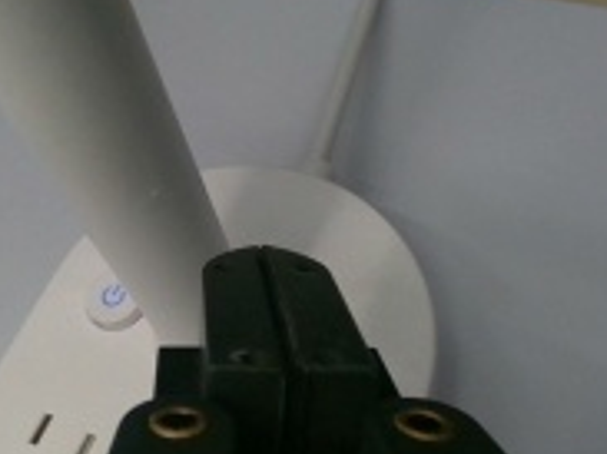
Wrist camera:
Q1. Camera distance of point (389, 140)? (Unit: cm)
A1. 22.3 cm

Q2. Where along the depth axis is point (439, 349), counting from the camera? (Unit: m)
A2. 0.189 m

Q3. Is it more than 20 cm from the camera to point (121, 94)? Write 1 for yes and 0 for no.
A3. 0

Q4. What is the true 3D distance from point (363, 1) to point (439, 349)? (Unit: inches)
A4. 4.9 in

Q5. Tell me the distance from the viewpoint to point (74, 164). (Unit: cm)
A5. 9.4 cm

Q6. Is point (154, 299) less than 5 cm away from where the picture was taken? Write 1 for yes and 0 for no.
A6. 0

